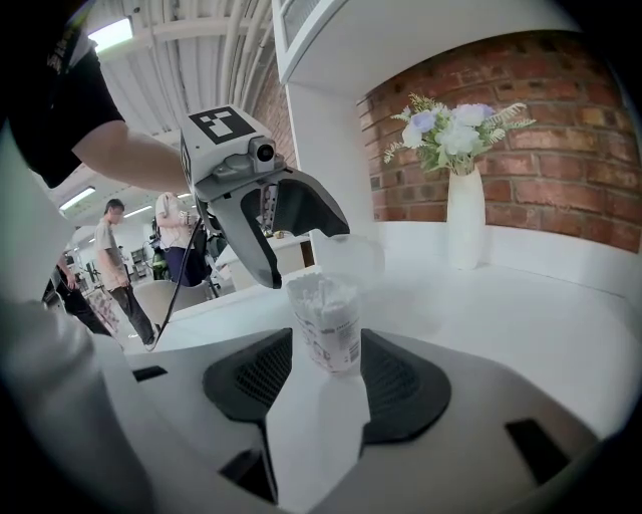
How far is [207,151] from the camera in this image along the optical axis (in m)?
0.093

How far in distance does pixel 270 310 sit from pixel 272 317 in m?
0.021

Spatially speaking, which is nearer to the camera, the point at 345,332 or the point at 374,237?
the point at 345,332

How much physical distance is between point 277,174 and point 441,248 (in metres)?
0.384

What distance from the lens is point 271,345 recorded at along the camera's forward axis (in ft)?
0.228

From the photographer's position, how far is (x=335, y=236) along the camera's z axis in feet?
0.560

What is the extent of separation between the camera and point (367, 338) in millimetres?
95

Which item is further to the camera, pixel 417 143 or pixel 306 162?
pixel 306 162

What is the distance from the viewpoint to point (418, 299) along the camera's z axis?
196 mm

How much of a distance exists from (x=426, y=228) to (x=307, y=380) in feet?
1.324

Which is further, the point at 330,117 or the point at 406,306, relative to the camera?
the point at 330,117

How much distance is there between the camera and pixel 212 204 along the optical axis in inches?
4.27

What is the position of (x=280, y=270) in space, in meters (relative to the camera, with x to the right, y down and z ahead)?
(-0.277, 0.097, 0.949)

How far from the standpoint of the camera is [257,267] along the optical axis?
106mm

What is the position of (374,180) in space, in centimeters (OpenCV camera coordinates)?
(19.1, -28.2, 51.8)

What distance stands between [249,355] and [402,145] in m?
0.353

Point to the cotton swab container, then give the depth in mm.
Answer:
(326, 322), 97 mm

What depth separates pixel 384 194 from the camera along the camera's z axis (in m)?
0.501
